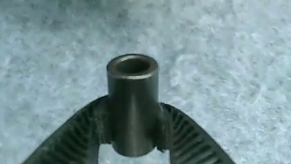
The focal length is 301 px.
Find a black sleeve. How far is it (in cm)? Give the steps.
Pixel: (131, 103)
Opposite edges: (131, 54), (138, 156)
Apparent span = sqrt((138 - 131)^2 + (156 - 54)^2) = 102 px
Real span: about 3.8 cm
Depth = focal length * real span / apparent span = 301 * 3.8 / 102 = 11.2 cm
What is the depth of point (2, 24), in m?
0.177
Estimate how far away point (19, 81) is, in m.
0.177
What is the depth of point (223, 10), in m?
0.187
